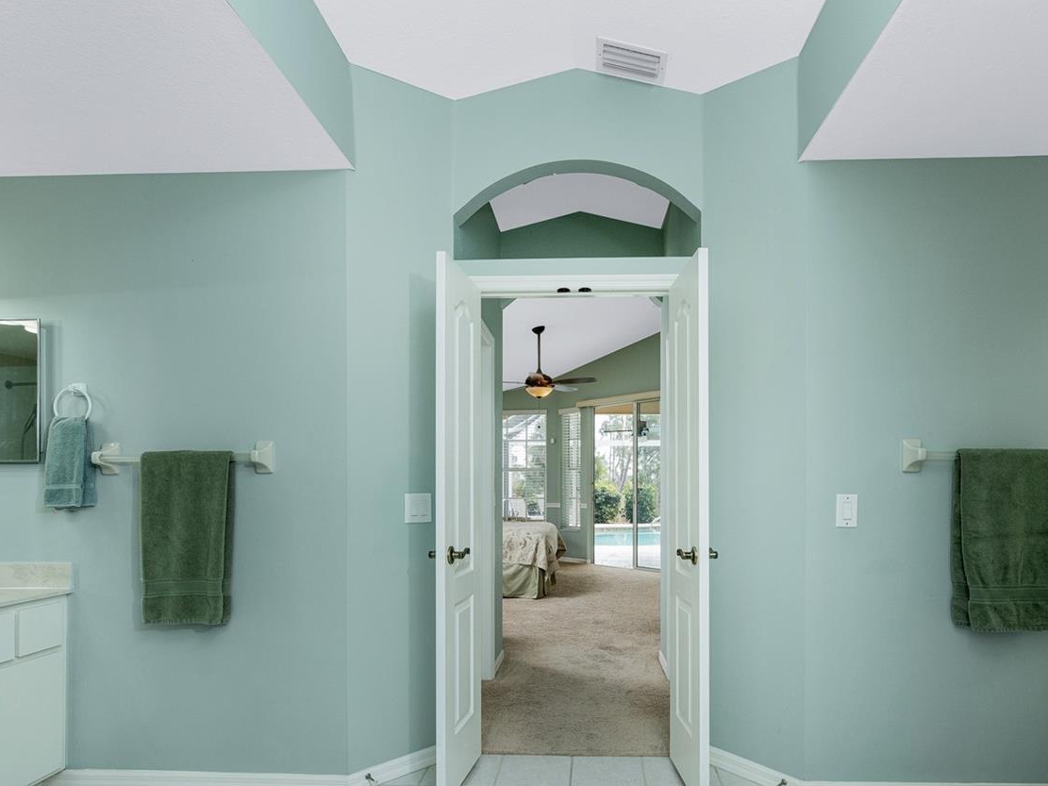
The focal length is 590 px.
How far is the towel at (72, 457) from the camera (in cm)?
223.5
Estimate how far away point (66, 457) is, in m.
2.19
